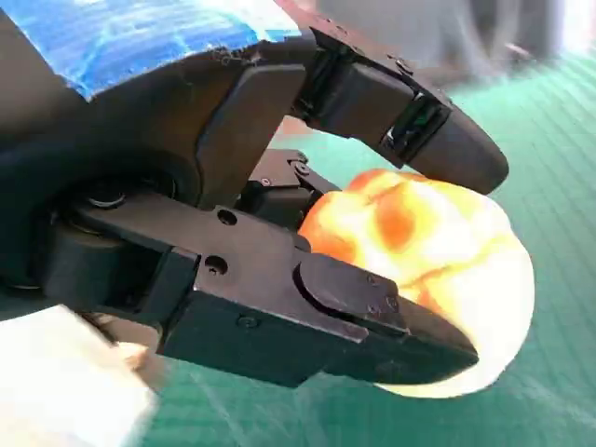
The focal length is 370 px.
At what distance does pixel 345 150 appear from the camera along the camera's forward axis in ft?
1.05

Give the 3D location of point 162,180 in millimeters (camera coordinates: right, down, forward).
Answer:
(-25, -8, 68)

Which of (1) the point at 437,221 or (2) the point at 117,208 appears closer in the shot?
(2) the point at 117,208

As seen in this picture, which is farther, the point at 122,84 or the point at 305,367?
the point at 305,367

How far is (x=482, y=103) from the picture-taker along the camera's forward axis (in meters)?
0.30

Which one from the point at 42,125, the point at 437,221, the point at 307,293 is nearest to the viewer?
the point at 42,125

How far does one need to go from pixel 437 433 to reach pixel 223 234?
0.375ft

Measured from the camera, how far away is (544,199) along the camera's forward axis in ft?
0.64

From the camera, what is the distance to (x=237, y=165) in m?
0.08

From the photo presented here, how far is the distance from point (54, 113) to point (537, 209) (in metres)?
0.21

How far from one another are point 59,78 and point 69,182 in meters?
0.01

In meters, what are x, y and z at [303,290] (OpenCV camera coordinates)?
(0.001, 0.012, 0.069)

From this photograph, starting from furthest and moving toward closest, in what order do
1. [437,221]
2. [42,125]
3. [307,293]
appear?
1. [437,221]
2. [307,293]
3. [42,125]

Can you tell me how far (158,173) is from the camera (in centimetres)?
6.6

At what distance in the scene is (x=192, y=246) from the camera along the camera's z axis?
2.48 inches

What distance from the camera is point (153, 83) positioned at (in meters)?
0.05

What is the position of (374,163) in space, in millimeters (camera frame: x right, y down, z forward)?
(61, -49, 286)

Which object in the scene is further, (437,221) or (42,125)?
(437,221)

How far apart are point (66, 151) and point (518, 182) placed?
0.749 feet

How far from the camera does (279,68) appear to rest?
66 mm

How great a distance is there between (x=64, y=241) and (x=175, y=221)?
1.7 cm

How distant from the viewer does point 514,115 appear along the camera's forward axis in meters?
0.27

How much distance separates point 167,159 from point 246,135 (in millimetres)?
16
